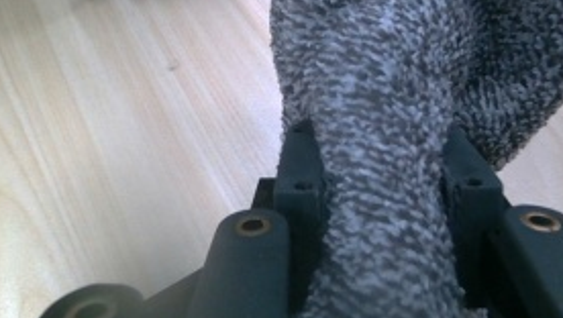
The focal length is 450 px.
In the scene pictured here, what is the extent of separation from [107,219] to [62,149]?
0.039 metres

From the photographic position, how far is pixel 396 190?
0.074m

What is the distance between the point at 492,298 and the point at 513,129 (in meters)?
0.042

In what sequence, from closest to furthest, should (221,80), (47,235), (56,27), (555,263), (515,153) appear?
(555,263)
(515,153)
(47,235)
(221,80)
(56,27)

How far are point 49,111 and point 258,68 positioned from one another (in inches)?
3.52

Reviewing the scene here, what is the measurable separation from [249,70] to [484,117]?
11.8cm

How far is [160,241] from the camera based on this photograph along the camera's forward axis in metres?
0.164

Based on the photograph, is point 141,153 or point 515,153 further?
point 141,153

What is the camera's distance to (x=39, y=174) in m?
0.184

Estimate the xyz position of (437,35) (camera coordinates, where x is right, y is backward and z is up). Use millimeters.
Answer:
(31, -83, 24)

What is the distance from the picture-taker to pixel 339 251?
0.237ft

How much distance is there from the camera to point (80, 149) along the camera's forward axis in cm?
18.6

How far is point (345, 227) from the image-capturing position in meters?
0.073

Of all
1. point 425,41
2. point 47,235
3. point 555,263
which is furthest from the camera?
point 47,235

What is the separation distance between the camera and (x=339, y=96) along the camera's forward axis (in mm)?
82

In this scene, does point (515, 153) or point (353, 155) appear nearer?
point (353, 155)

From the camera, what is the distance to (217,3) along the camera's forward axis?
0.700 feet

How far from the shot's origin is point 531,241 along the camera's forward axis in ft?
0.206

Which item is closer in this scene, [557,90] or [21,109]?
[557,90]

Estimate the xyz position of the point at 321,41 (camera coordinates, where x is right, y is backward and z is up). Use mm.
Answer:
(8, -89, 24)

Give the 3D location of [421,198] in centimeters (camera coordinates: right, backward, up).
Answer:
(2.4, -7.4, -0.7)

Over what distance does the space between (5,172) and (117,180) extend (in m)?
0.047

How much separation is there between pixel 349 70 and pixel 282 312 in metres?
0.047
